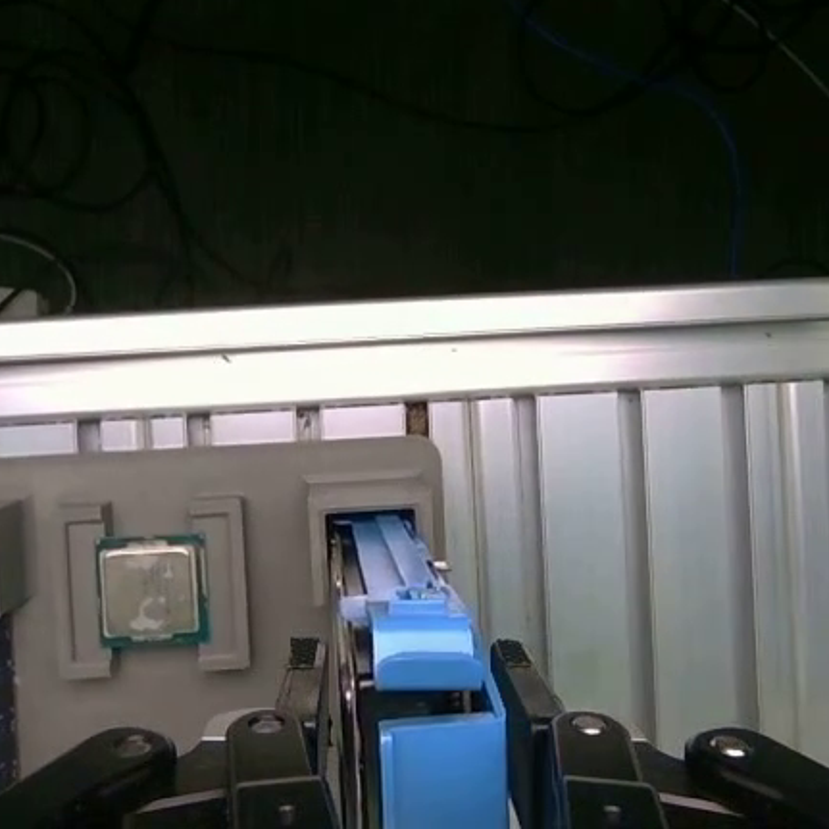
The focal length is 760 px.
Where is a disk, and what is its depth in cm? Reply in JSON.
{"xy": [404, 570], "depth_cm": 17.8}
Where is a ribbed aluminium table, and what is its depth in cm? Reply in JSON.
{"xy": [714, 543], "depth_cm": 28.5}
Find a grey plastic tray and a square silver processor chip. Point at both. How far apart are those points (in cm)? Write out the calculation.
Grey plastic tray: pixel (274, 485), depth ≈ 27.0 cm
Square silver processor chip: pixel (152, 591), depth ≈ 25.6 cm
Gap in the image plane ≈ 5.2 cm
Depth gap = 27.0 - 25.6 = 1.4 cm
Straight-line distance = sqrt(gap in the image plane^2 + depth gap^2) = sqrt(5.2^2 + 1.4^2) = 5.4 cm
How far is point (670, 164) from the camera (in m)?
1.128
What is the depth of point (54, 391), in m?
0.275
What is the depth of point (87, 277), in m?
1.094
